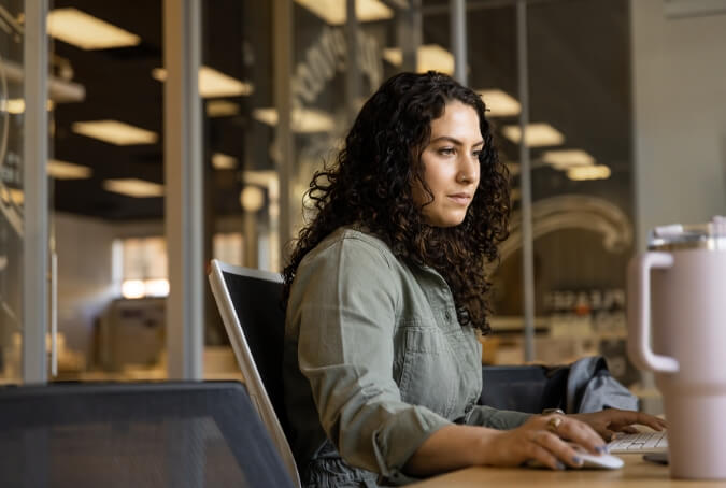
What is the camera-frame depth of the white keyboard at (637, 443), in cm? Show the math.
Opposite edges: (608, 445), (668, 445)
Physical span parallel to the image plane ≈ 7.5 cm
Span in pixels = 668 - 608 = 60 px
Focal length ≈ 990 px
Depth = focal length · physical span / span in pixels = 990 · 7.5 / 60 = 123.8 cm
